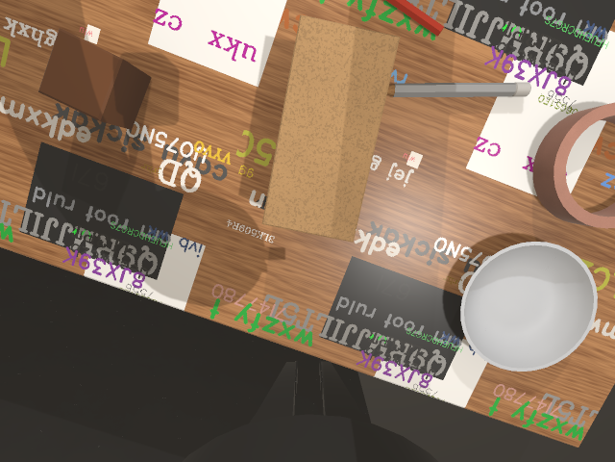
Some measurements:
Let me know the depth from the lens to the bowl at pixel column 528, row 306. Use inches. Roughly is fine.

About 11 in

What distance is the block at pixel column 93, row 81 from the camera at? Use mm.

About 223 mm

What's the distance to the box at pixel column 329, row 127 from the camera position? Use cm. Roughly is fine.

About 20 cm

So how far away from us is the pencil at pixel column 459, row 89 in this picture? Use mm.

About 257 mm

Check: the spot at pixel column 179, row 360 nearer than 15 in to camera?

No

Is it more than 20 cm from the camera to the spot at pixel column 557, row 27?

Yes

